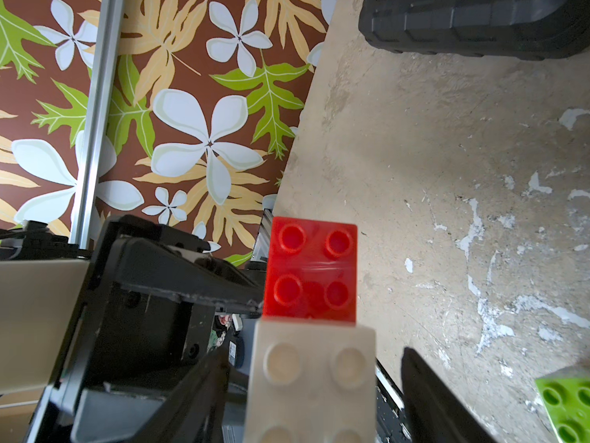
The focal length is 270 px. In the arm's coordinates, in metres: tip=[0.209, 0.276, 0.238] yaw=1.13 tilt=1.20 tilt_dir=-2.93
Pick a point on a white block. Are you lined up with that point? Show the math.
White block: at (312, 386)
Spot straight below the gripper: (554, 344)
Error right in the picture ≈ 0.028 m, ignoring height (the point only appears left of the landing spot because of the viewpoint)
Error up in the picture ≈ -0.001 m
Picture right, in the arm's axes = (cos(yaw), sin(yaw)) = (cos(1.13), sin(1.13)) = (0.427, 0.904)
Picture up, in the arm's axes = (-sin(yaw), cos(yaw)) = (-0.904, 0.427)
Move = error right × picture right + error up × picture up = 0.028 × (0.427, 0.904) + (-0.001) × (-0.904, 0.427) = (0.013, 0.025) m
Goal = tip + move = (0.209, 0.276) + (0.013, 0.025) = (0.222, 0.301) m
Distance to move = √(0.013² + 0.025²) = 0.028 m
Lined up (within 0.02 m)? 0.028 ≥ 0.02, so no
